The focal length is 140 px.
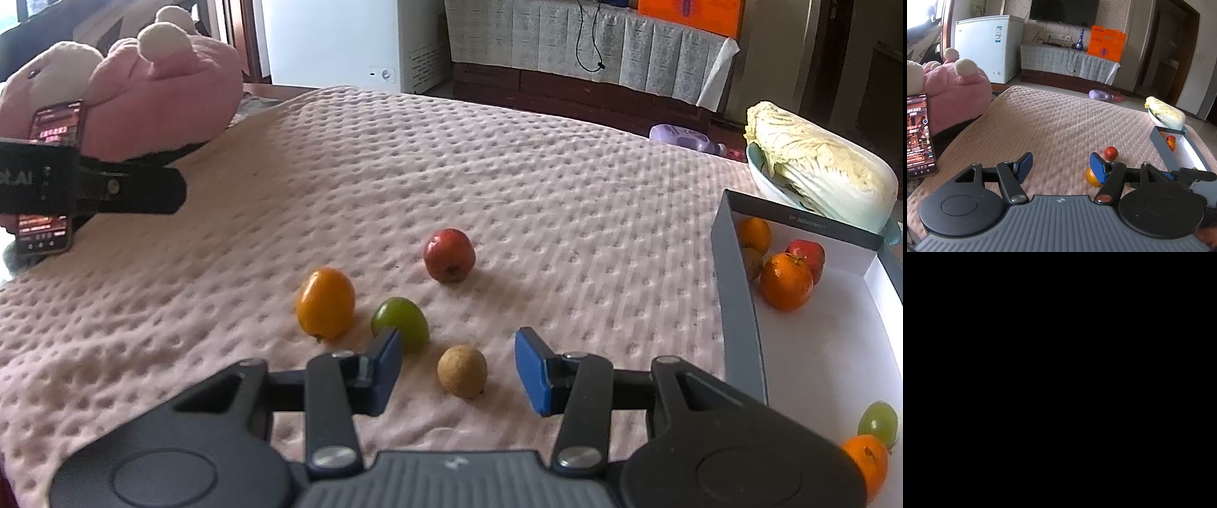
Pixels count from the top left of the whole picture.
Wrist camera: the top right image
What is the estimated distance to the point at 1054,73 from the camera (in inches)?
68.85

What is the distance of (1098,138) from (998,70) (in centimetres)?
161.4

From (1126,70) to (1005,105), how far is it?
6.772 ft

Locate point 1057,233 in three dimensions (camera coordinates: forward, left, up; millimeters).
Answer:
(40, 1, -39)

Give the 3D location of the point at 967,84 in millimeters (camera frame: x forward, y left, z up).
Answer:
(277, 219, 87)

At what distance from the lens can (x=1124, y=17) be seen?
1.558m

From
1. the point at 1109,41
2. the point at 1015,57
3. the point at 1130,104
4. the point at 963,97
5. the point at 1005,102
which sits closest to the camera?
the point at 963,97

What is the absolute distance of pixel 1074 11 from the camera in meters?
1.558

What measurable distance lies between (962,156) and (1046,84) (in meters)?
1.699

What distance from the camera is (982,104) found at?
31.5 cm

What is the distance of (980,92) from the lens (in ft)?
1.007

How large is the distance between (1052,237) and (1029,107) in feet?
1.369

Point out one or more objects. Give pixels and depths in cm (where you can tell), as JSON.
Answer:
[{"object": "red fruit", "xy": [1110, 152], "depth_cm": 29.3}, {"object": "orange fruit", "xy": [1092, 175]}, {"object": "phone", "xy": [919, 136]}]

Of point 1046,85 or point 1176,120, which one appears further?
point 1046,85

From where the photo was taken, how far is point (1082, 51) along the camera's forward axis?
169.6 cm

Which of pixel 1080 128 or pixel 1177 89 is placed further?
pixel 1177 89

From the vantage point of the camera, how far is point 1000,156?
0.260 metres

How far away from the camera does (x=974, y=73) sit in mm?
279
